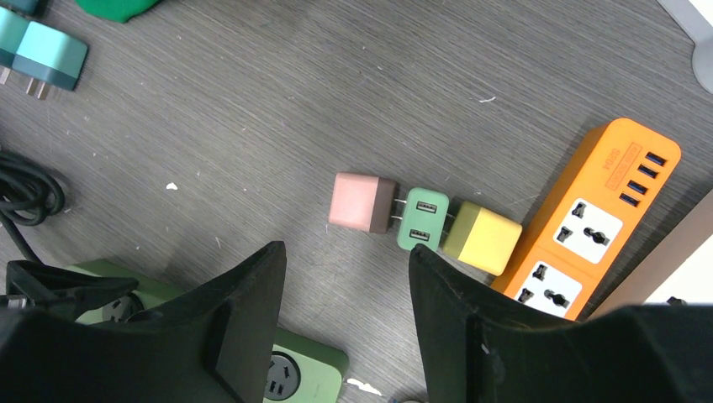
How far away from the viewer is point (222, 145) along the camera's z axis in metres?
0.309

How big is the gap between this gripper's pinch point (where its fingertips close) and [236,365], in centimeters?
7.0

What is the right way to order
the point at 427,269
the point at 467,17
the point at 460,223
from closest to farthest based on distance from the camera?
1. the point at 427,269
2. the point at 460,223
3. the point at 467,17

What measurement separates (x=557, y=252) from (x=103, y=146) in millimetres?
381

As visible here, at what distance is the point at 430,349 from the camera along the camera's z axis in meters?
0.108

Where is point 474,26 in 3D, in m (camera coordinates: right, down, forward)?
(0.096, -0.140, 0.282)

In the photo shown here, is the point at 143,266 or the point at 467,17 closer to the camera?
the point at 467,17

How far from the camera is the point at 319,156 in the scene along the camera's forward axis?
297 millimetres

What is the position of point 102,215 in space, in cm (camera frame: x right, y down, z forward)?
(-22.4, 0.8, 32.5)

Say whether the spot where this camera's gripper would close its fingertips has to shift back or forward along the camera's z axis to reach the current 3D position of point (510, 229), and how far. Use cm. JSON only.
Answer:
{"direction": "forward", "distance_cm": 10.0}

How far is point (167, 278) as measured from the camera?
31.4 cm

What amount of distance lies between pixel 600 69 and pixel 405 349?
0.259m

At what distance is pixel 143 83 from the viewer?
0.321m

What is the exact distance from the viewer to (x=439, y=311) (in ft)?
0.318

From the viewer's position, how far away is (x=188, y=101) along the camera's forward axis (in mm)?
314

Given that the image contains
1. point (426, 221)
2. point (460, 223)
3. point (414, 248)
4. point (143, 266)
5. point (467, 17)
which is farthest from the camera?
point (143, 266)

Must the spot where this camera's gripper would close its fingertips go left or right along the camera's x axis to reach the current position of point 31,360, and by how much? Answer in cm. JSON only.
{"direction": "left", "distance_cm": 2.9}

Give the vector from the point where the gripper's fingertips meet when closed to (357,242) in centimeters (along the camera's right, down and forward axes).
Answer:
(0.8, 1.1, 14.3)

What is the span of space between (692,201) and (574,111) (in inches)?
4.08

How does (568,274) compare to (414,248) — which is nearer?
(414,248)

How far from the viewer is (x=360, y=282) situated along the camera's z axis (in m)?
0.291

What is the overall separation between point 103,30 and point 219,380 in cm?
37.5

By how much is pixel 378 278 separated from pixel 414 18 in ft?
0.685

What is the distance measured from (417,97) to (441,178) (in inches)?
2.62

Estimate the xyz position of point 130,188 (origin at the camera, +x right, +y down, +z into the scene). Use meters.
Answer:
(-0.197, -0.016, 0.321)

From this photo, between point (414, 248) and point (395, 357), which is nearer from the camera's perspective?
point (414, 248)

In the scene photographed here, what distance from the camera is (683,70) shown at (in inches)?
10.26
